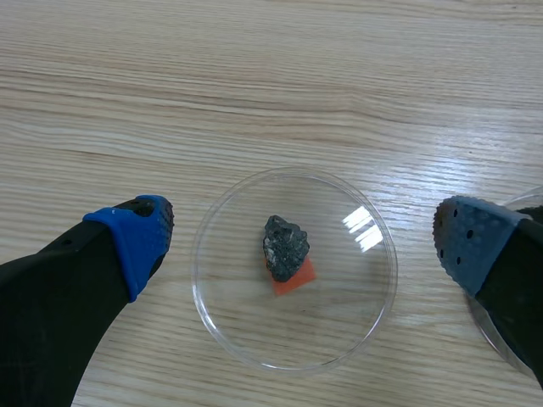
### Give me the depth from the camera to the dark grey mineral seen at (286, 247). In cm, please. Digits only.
15.5

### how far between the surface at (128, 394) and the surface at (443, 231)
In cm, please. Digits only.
15.0

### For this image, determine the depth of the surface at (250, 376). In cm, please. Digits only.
15.0

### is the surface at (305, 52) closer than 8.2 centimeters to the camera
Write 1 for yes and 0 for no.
0

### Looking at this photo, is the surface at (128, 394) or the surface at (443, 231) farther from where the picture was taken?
surface at (128, 394)

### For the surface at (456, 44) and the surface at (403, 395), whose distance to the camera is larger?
surface at (456, 44)

